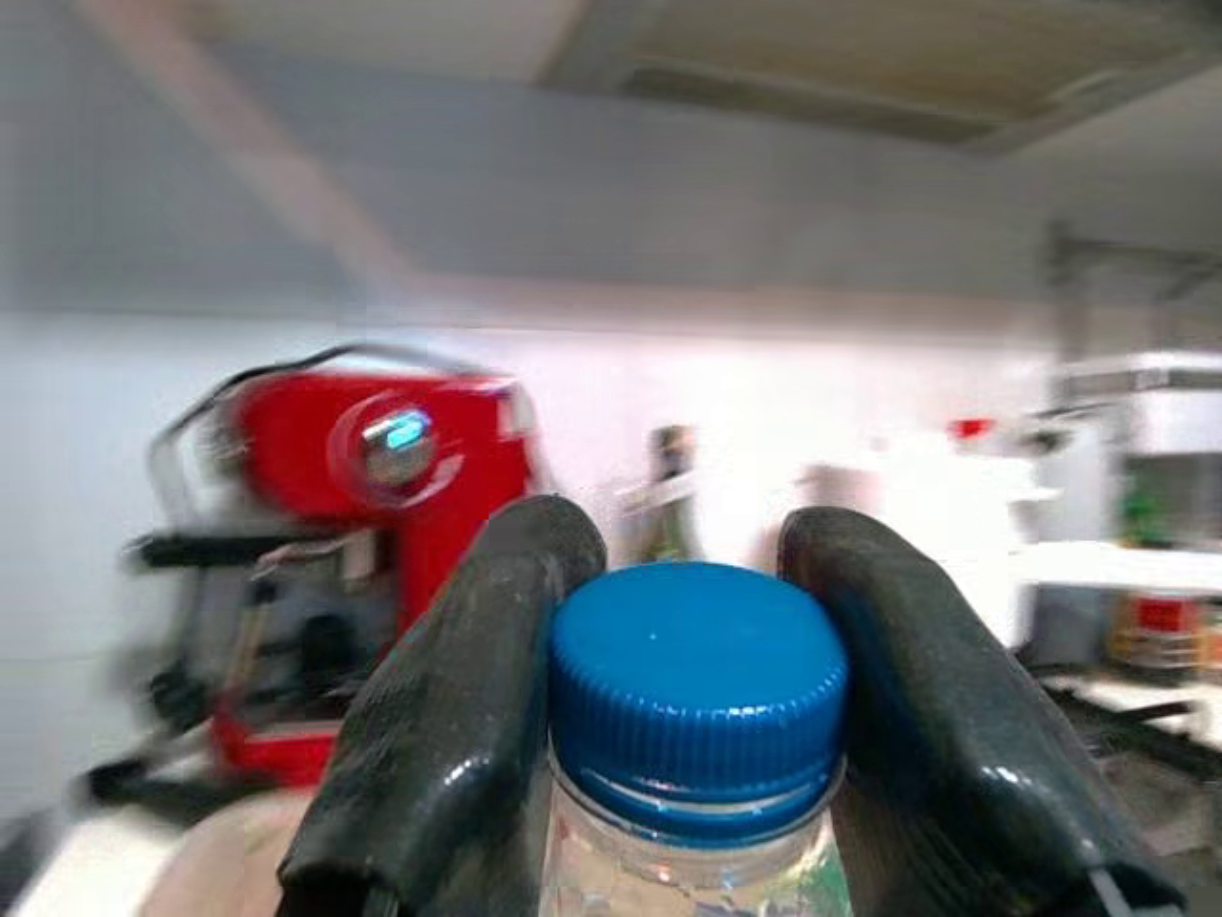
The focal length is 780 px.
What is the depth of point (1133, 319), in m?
1.001
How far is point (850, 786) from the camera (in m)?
0.072
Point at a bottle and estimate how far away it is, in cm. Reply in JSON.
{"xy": [673, 533], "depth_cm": 70.1}
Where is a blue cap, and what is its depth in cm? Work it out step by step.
Pixel: (701, 673)
Edge pixels: (550, 703), (842, 703)
Size in the image = 842 - 550 = 292 px
Physical size ~ 2.6 cm
Depth = focal length * physical size / size in the image = 780 * 2.6 / 292 = 6.9 cm
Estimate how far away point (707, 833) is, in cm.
6.5
